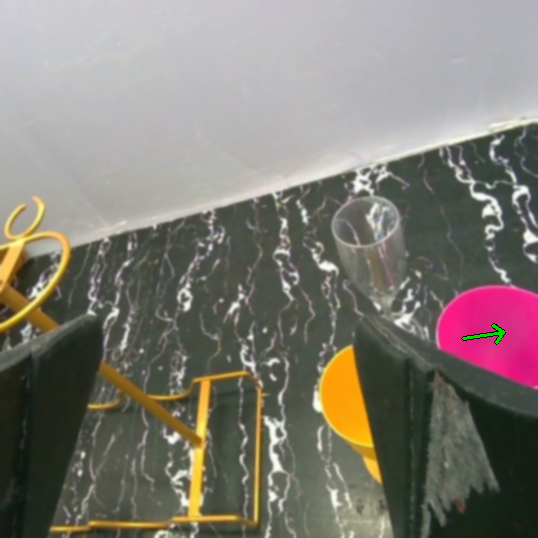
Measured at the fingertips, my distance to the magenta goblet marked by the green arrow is 0.29 m.
